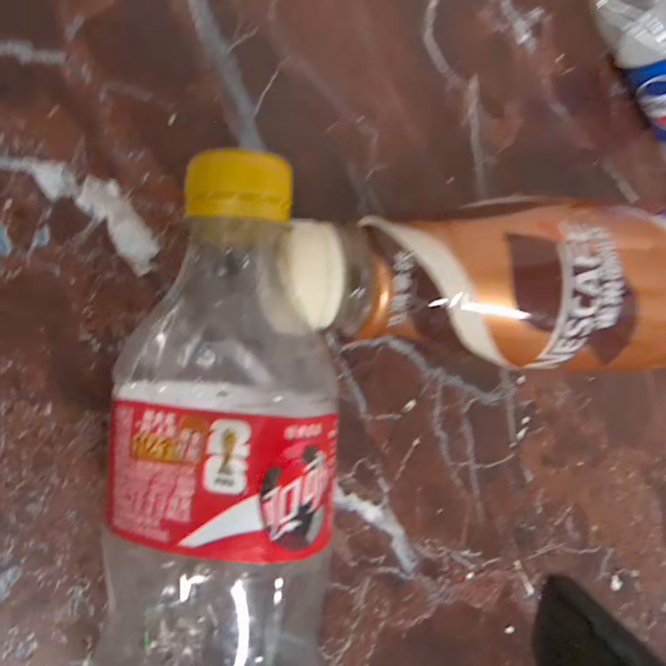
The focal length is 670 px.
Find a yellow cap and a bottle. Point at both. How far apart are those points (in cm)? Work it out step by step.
Yellow cap: pixel (234, 180), depth ≈ 17.5 cm
Bottle: pixel (222, 468), depth ≈ 15.4 cm
Gap across the image ≈ 6.4 cm
Depth gap = 17.5 - 15.4 = 2.1 cm
Straight-line distance = √(gap across the image² + depth gap²) = √(6.4² + 2.1²) = 6.7 cm
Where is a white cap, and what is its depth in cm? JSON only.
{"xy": [313, 246], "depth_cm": 19.9}
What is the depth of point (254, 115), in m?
0.23
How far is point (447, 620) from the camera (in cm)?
25.1
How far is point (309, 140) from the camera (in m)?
0.24
